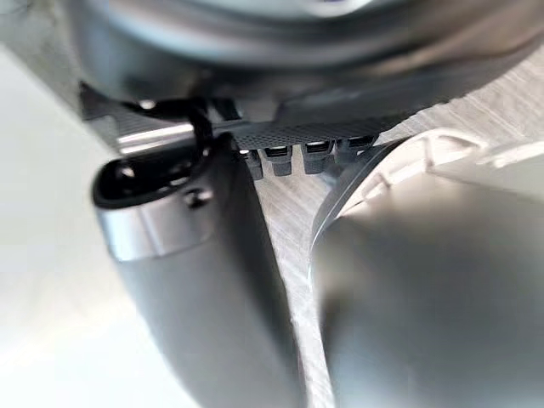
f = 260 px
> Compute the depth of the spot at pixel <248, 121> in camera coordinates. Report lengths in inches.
3 inches
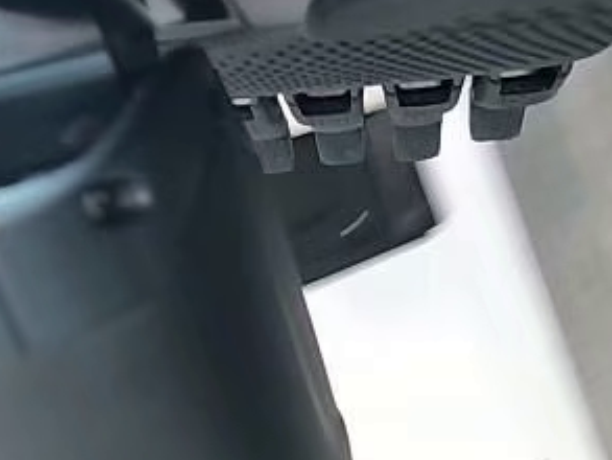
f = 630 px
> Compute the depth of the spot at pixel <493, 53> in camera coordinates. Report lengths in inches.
3 inches
